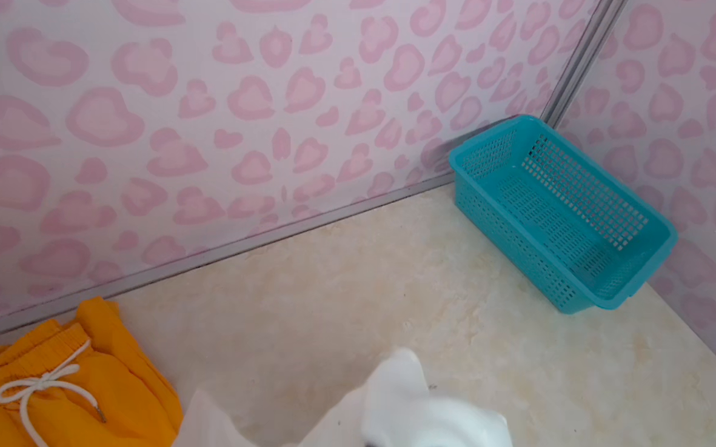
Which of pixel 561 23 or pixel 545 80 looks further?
pixel 545 80

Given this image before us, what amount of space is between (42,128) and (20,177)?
68 mm

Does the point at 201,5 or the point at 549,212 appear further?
the point at 549,212

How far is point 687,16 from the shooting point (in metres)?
0.586

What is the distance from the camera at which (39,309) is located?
0.612 metres

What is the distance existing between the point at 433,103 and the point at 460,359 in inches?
15.54

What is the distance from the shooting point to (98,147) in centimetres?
50.2

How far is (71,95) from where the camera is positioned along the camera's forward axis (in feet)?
1.475

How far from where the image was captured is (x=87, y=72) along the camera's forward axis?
44.1 centimetres

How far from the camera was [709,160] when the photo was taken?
0.615 metres

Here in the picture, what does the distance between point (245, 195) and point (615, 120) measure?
2.274ft

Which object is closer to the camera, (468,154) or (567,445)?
(567,445)

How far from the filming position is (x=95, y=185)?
1.751ft

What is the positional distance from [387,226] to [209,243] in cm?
29.5

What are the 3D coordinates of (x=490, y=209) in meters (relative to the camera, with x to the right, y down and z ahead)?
(0.229, -0.022, 0.679)

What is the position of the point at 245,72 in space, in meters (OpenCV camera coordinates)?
(-0.135, -0.173, 0.511)

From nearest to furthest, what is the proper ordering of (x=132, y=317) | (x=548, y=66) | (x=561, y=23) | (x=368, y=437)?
1. (x=368, y=437)
2. (x=132, y=317)
3. (x=561, y=23)
4. (x=548, y=66)

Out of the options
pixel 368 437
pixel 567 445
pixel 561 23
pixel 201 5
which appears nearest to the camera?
pixel 368 437

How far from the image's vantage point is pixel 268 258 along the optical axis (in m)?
0.670

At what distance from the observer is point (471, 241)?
731 mm

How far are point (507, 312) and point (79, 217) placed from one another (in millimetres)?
619

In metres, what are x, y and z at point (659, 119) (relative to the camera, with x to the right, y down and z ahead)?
(0.537, -0.173, 0.666)

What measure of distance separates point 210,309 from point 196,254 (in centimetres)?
11.3
